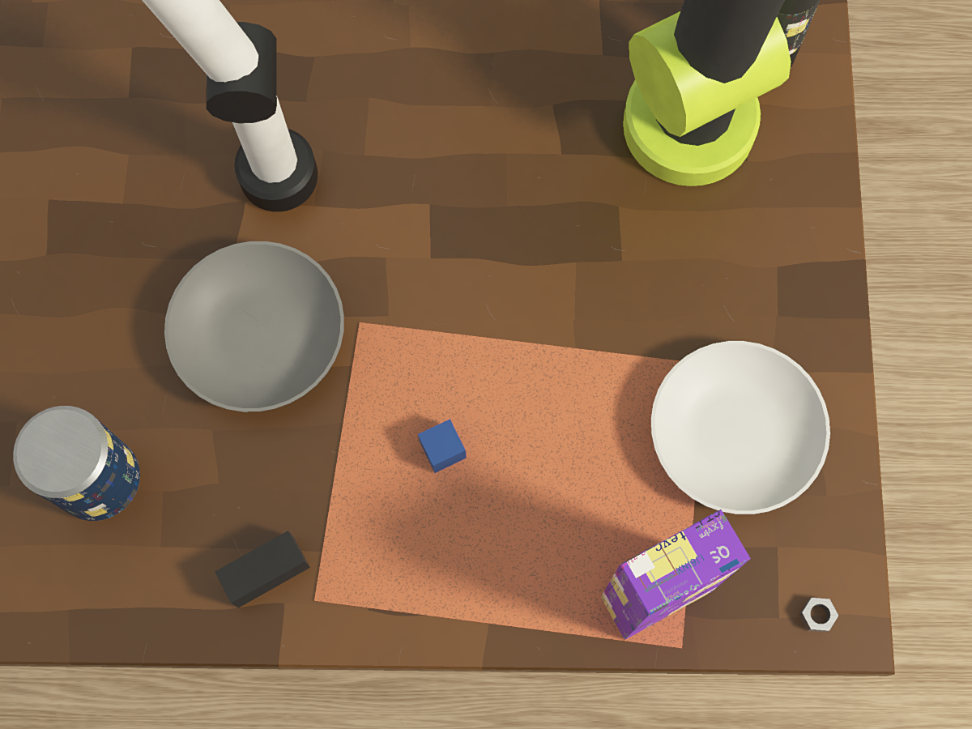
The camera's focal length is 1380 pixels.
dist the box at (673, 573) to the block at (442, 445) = 264 mm
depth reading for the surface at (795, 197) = 1250 mm
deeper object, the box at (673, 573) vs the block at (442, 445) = The block
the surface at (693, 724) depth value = 1944 mm
